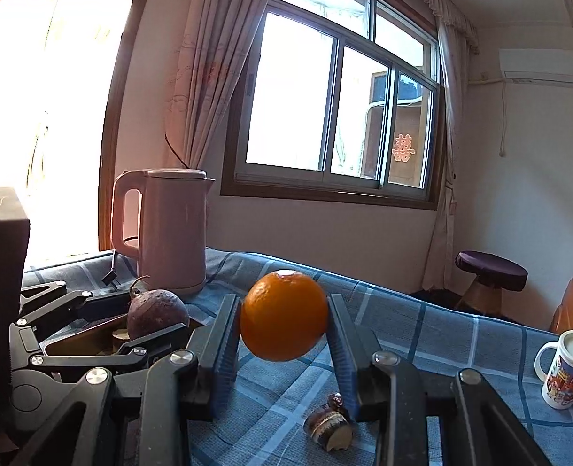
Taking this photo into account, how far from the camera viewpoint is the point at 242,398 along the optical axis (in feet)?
0.951

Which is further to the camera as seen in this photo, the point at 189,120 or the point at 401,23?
the point at 401,23

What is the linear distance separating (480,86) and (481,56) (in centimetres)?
33.3

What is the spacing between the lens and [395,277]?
7.008 ft

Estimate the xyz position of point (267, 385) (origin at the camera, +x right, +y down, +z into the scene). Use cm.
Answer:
(-2.3, 18.7, 31.7)

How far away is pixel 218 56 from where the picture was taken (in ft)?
3.221

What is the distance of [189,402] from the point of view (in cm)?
6.1

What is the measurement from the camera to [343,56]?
1.485 meters

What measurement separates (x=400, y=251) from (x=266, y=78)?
155.5 centimetres

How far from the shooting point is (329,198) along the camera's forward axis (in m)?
1.598

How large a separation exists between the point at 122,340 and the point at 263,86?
1364 millimetres

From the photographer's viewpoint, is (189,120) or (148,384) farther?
(189,120)

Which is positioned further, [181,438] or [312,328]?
[312,328]

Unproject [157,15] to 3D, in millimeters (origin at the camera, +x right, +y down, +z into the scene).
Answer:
(-548, -931, 878)

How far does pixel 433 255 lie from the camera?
2.261 m

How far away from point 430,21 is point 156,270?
262.4cm

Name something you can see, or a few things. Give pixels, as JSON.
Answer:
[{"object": "mug", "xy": [569, 367]}]

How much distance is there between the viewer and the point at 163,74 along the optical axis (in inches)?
38.91
